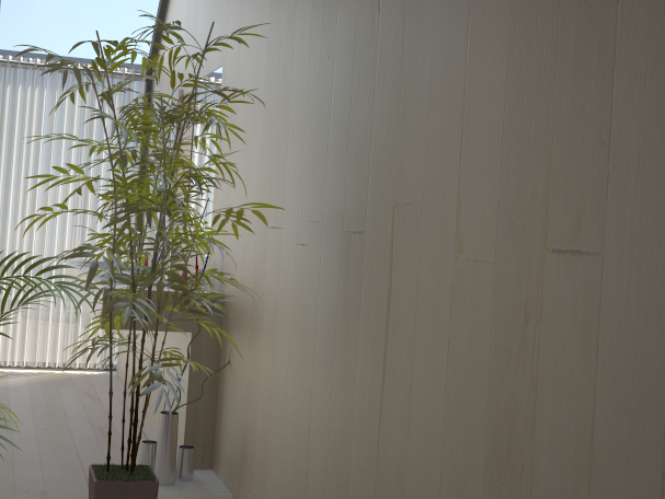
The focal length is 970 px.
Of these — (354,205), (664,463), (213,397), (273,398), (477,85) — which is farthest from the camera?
(213,397)

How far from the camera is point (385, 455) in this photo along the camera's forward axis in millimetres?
2519

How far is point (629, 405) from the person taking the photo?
5.29 ft

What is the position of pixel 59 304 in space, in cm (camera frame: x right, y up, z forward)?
(-183, -37, 643)

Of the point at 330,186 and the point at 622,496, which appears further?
the point at 330,186

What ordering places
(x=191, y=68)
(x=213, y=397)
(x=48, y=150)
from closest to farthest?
(x=213, y=397), (x=191, y=68), (x=48, y=150)

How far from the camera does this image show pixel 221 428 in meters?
4.17

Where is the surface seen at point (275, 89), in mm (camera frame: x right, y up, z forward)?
(-218, 616, 3689)

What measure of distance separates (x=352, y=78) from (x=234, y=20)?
66.4 inches

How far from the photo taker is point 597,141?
1723mm

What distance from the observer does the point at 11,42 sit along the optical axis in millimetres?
15977

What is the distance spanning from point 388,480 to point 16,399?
3.53 meters

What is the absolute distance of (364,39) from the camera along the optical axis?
2818 mm

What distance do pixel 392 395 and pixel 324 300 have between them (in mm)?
590

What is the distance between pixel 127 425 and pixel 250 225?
1677mm

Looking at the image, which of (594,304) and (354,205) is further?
(354,205)

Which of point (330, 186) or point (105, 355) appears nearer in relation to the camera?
point (330, 186)

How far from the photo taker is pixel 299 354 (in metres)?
3.22

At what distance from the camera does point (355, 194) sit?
2817 mm

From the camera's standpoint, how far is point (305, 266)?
322 cm

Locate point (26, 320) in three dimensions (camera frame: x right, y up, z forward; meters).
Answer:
(-2.04, -0.47, 6.36)

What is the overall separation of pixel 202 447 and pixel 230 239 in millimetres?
922

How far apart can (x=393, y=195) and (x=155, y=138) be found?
0.88m
